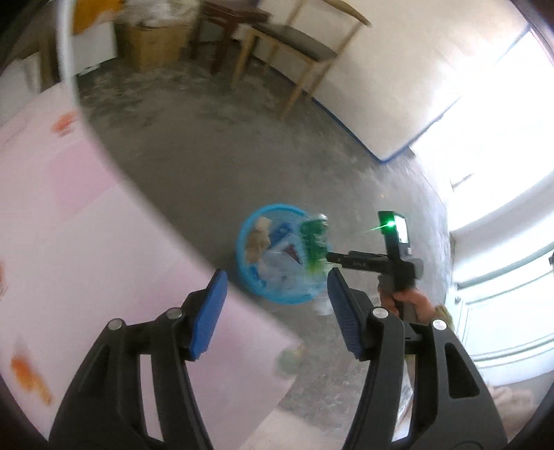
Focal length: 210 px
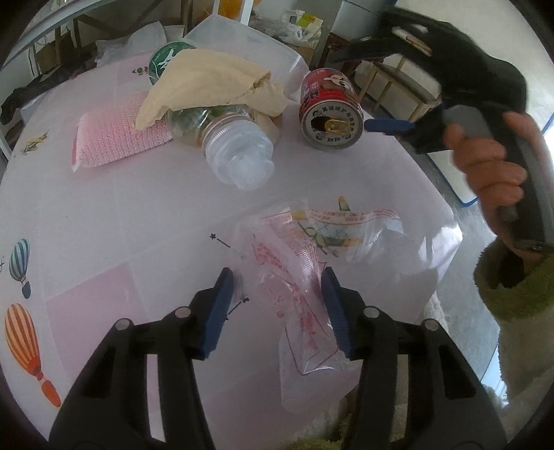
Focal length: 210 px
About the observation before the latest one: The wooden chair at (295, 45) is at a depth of 68 cm.
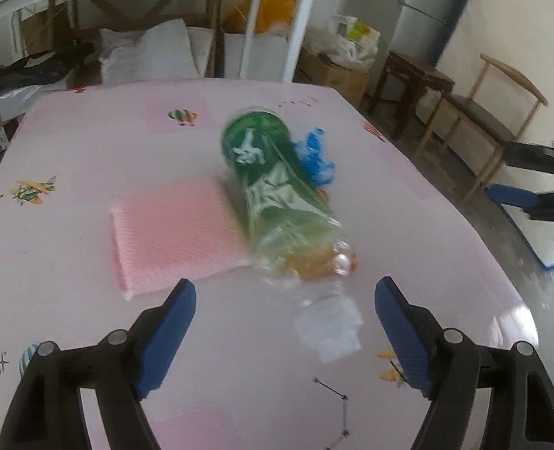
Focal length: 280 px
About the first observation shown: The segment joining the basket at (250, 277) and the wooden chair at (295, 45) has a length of 91 cm.
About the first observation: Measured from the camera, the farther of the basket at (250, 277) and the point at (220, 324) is the basket at (250, 277).
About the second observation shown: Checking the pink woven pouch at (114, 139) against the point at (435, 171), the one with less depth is the pink woven pouch at (114, 139).
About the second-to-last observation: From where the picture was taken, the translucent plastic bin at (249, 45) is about 16 cm away.
